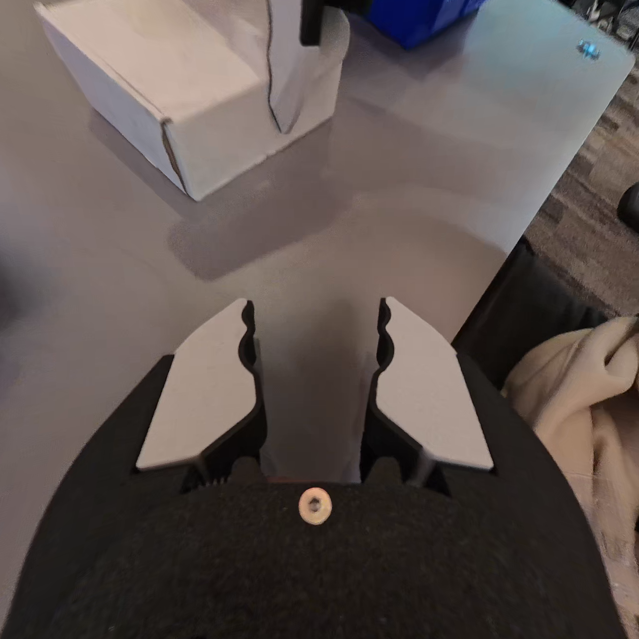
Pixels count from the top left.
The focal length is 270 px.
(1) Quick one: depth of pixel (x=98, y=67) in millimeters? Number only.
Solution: 147
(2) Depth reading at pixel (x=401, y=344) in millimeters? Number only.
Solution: 94
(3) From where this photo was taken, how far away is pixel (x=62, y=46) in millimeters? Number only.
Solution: 157
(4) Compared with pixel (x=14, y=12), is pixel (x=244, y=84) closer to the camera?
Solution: yes
